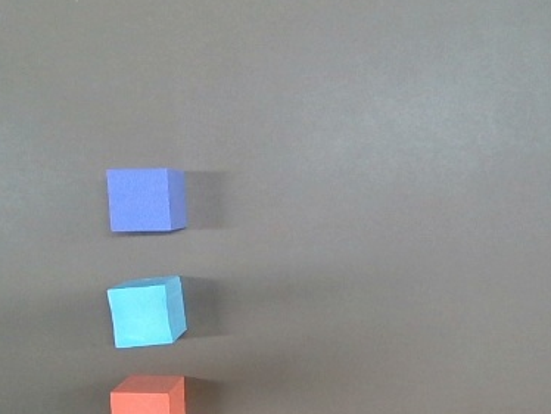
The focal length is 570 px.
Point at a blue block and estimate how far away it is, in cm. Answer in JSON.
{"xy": [146, 307], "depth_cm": 55.7}
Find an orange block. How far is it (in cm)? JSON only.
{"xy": [146, 402], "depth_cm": 59.3}
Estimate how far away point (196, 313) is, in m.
0.636
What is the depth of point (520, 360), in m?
0.638
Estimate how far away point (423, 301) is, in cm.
62.8
